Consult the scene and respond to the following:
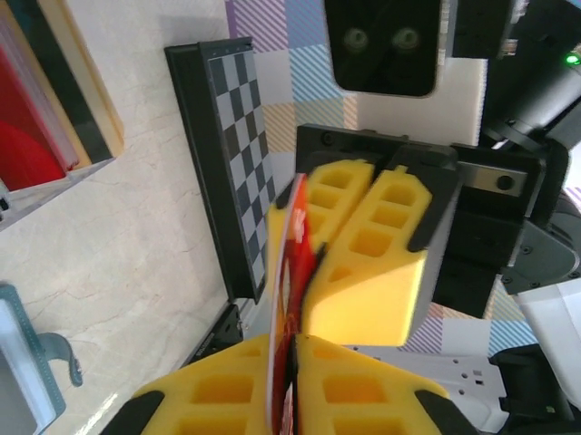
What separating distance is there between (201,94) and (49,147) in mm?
249

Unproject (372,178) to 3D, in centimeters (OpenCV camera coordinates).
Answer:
(3.2, -1.4, 13.0)

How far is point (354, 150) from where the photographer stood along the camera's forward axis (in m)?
0.149

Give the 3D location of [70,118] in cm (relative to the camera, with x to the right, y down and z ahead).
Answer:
(-11.4, -5.3, 18.6)

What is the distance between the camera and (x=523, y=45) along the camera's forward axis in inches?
6.55

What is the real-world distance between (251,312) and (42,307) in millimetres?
391

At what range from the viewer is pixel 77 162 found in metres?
0.192

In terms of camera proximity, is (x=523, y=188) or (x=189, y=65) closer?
(x=523, y=188)

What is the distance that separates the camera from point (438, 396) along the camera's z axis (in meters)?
0.060

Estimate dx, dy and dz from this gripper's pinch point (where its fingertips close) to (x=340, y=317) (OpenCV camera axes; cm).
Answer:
(1.4, -0.8, 0.4)

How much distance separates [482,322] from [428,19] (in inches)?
29.39

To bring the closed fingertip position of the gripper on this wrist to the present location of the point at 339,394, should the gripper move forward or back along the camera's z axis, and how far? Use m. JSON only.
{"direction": "back", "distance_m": 0.024}

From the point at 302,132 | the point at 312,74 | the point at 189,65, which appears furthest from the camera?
the point at 312,74

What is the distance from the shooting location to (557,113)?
0.179 meters

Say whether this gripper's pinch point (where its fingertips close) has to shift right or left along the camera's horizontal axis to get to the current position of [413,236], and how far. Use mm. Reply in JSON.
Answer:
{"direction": "right", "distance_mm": 35}

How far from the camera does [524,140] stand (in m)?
0.184

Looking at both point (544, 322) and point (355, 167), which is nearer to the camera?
point (355, 167)

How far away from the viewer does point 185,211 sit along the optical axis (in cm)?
42.1

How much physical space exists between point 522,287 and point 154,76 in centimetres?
37.1

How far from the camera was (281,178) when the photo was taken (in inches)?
27.11

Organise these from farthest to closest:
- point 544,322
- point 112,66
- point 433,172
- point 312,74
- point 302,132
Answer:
point 312,74, point 112,66, point 544,322, point 302,132, point 433,172

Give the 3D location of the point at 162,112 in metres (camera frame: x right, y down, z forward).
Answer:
(-0.130, -0.113, 0.378)

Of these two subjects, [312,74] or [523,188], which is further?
[312,74]

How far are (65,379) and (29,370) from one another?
0.138ft

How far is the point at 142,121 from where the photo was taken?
346 millimetres

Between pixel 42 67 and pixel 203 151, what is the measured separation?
261 millimetres

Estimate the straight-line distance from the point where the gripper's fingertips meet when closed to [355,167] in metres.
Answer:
0.069
